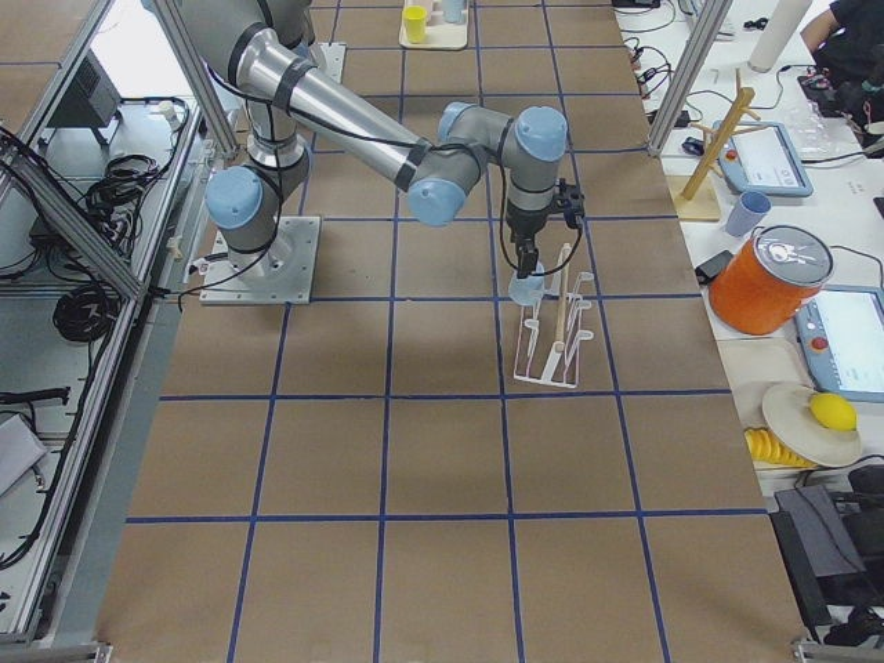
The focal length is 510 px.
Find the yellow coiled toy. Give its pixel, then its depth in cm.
(763, 446), 104.1 cm
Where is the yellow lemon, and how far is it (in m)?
(837, 413), 1.034 m
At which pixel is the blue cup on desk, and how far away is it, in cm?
(752, 206), 130.7 cm
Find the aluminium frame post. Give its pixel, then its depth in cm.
(707, 26), 110.0 cm
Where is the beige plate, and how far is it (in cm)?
(790, 419), 107.1 cm
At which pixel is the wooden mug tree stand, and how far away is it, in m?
(698, 188), 1.420 m
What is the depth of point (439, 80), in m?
1.571
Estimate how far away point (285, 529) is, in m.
0.935
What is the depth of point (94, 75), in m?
2.201
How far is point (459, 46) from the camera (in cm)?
165.1
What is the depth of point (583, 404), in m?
1.050
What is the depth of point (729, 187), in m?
1.421
